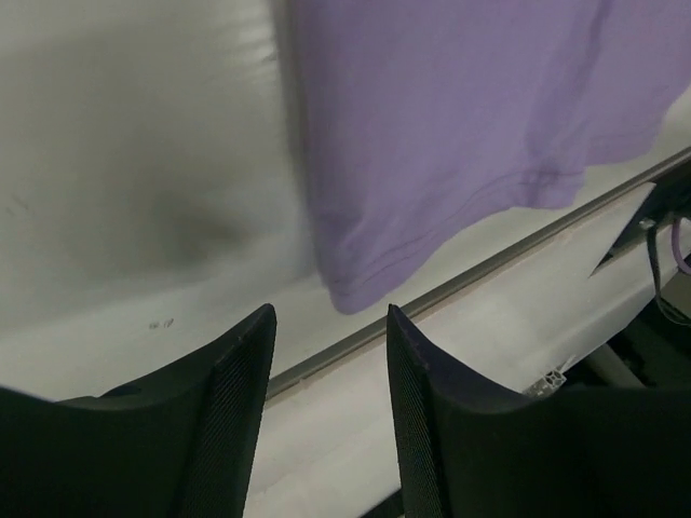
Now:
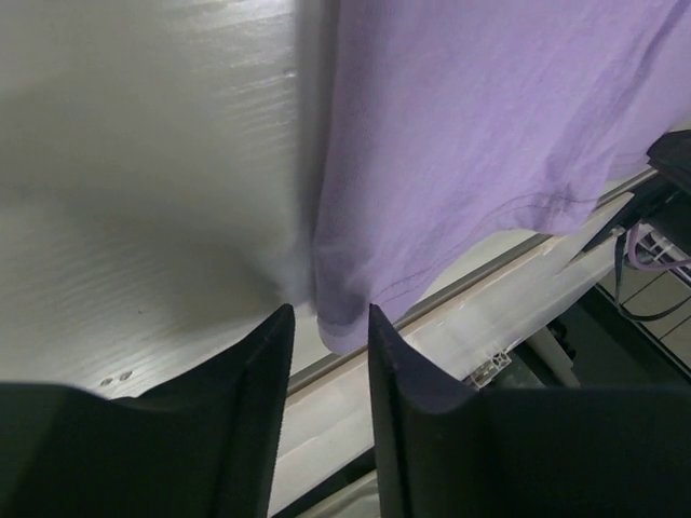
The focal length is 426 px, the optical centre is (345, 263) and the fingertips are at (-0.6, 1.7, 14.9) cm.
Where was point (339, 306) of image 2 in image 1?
[340, 269]
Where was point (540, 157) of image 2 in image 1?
[518, 134]
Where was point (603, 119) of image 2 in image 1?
[568, 94]
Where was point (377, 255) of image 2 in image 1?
[366, 220]
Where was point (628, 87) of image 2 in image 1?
[584, 64]
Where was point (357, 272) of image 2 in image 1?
[351, 236]
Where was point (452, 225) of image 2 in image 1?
[441, 196]
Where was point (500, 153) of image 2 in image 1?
[473, 129]
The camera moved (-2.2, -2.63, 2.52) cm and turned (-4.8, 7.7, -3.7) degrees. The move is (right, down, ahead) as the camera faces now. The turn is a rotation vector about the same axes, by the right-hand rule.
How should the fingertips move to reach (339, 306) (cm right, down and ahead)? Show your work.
Same point in image 1: (340, 269)
Lens distortion: small
Corrected for the turn = (340, 269) rotated by (4.8, -7.7, 3.7) degrees = (283, 231)
Parallax in y = 231 - 306 = -75 px
Pixels from centre = 231 - 263 = -32 px
Depth = (focal length * move down - pixels from centre * move ahead) / parallax = (426 * (-2.63) - (-32) * 2.52) / (-75) = (-1120.38 - (-80.64)) / (-75) = -1039.74 / (-75) = 13.9 cm
Right of the camera = (x - centre x) * depth / focal length = (339 - 345) * 13.9 / 426 = -0.2 cm
Down from the camera = (y - centre y) * depth / focal length = (306 - 263) * 13.9 / 426 = 1.4 cm
Offset = (right, down, depth) - fingertips = (-0.2, 1.4, 13.9) - (-0.6, 1.7, 14.9) = (0.4, -0.3, -1.0) cm
If I closed now, would that point be between the fingertips? yes
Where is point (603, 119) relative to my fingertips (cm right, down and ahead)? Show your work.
Same point in image 1: (568, 94)
Lens distortion: small
Corrected for the turn = (568, 94) rotated by (4.8, -7.7, 3.7) degrees = (517, 76)
Parallax in x = 517 - 603 = -86 px
Pixels from centre = 517 - 345 = 172 px
Depth = (focal length * move right - pixels from centre * move ahead) / parallax = (426 * (-2.2) - 172 * 2.52) / (-86) = (-937.2 - 433.44) / (-86) = -1370.64 / (-86) = 15.9 cm
Right of the camera ~ 9.8 cm
Down from the camera ~ -5.4 cm
Offset = (right, down, depth) - fingertips = (9.8, -5.4, 15.9) - (-0.6, 1.7, 14.9) = (10.4, -7.1, 1.0) cm
If I closed now, would that point be between the fingertips? no
